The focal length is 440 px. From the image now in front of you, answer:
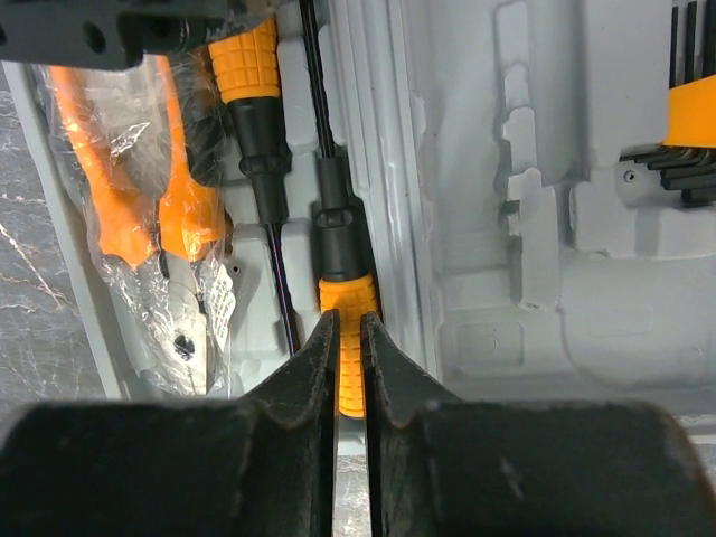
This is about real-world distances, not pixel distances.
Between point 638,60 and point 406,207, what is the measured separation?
7.8 centimetres

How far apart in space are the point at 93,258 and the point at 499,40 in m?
0.160

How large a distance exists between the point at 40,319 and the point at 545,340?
0.720 feet

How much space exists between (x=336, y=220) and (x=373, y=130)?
0.103 ft

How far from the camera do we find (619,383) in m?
0.171

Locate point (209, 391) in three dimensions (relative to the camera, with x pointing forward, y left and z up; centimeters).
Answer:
(17.7, 5.9, -4.9)

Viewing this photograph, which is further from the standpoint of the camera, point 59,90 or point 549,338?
point 549,338

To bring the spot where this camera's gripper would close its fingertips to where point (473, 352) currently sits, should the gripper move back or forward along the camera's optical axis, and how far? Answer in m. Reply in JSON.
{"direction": "forward", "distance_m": 0.023}

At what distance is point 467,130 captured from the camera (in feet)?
0.491

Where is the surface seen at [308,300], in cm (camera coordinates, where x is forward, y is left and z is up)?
(15.6, 1.7, -1.1)

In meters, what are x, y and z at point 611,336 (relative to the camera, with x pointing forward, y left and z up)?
(0.167, -0.098, -0.025)

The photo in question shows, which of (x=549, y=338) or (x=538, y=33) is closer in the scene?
(x=538, y=33)

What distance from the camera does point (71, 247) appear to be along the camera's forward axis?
0.161 metres

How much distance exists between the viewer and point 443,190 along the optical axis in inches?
6.11

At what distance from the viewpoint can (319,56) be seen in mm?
138

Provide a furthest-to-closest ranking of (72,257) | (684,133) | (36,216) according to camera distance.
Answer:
(36,216)
(72,257)
(684,133)

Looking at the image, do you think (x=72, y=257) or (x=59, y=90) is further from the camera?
(x=72, y=257)

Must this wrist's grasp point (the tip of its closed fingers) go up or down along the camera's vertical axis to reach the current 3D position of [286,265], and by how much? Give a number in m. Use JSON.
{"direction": "up", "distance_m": 0.019}

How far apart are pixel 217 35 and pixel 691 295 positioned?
17.7 cm

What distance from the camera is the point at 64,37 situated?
61 millimetres

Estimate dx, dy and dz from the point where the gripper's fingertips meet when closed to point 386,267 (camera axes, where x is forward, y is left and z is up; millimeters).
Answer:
(-1, -12, 18)

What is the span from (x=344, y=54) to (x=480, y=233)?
0.074 m

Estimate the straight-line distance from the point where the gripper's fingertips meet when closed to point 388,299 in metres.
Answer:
0.016

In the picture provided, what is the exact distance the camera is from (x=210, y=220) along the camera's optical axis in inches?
6.00

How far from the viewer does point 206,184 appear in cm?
15.0

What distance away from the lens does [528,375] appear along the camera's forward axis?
17.4 cm

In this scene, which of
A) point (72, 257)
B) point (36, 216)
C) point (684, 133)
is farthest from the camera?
point (36, 216)
